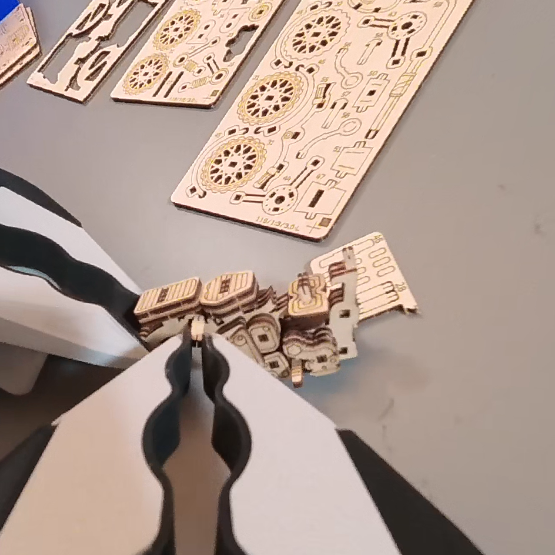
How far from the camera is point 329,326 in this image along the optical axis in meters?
0.154

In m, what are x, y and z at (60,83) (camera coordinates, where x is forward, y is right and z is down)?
(0.360, -0.161, -0.135)

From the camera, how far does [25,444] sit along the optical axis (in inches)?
3.10

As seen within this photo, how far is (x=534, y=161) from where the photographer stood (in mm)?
196

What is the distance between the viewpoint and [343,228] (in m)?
0.207

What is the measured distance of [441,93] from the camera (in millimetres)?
229

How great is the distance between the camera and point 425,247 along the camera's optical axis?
0.190 meters

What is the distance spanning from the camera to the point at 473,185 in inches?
7.81

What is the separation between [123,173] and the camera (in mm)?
280

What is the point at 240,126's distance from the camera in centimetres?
26.2
